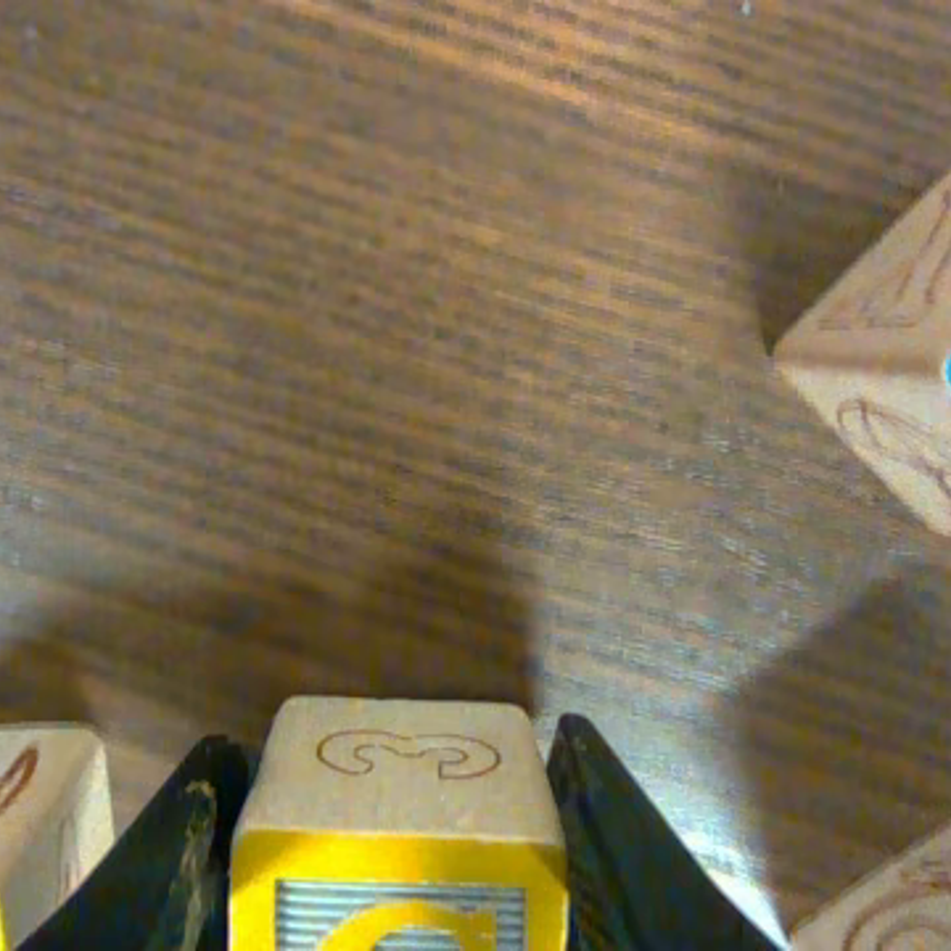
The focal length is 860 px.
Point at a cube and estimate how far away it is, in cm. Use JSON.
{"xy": [402, 830], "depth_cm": 7.5}
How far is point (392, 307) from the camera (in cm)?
9.7
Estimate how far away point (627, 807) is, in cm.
7.3
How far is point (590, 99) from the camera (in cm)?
9.3
